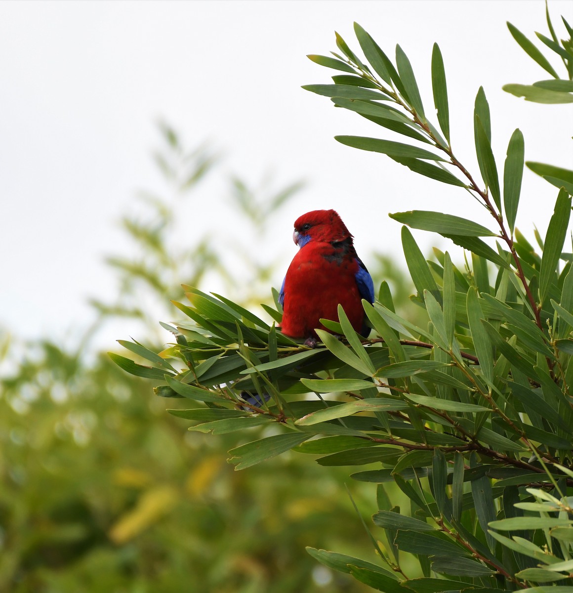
What's the grasp width for the bird perched on branch at x=323, y=277?
Answer:
About 0.11 m, judging by the image.
Tell me the distance between the camera and the bird perched on branch at x=323, y=277.
Answer:
About 1.30 m.
